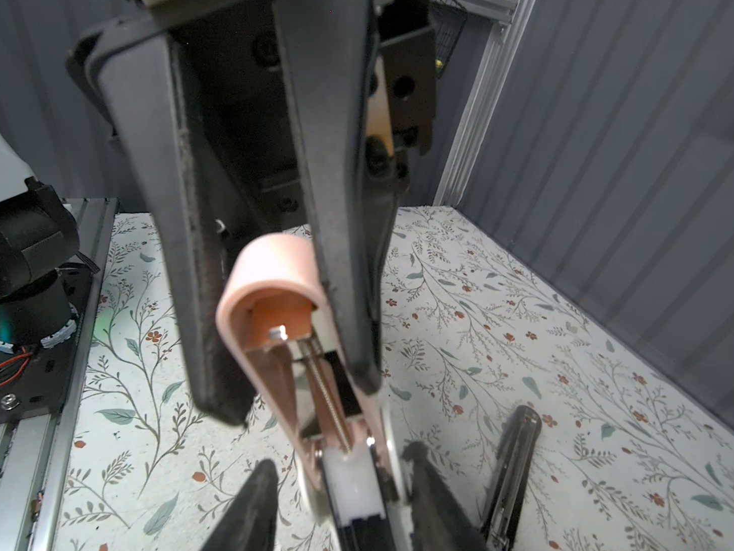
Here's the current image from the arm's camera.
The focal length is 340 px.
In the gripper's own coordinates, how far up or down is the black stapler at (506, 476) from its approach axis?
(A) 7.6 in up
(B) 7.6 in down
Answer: B
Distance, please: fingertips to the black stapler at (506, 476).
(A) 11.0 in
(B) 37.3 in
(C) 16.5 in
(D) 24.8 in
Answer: A
